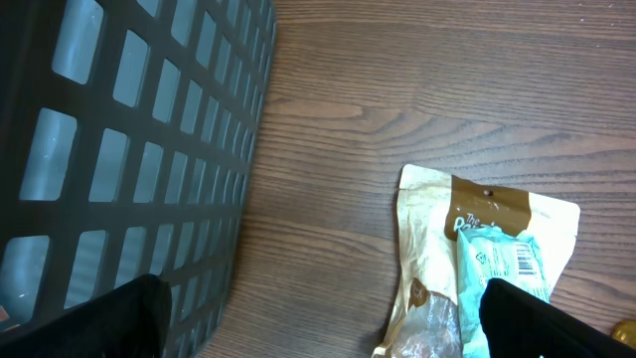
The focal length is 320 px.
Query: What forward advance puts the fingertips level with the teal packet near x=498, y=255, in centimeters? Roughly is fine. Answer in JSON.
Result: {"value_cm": 13}
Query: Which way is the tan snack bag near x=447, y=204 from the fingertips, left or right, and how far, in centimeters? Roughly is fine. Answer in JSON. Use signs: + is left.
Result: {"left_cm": -11}
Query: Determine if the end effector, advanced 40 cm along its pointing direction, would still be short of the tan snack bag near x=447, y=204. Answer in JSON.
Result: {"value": false}
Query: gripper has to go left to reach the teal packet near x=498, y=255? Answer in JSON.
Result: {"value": false}
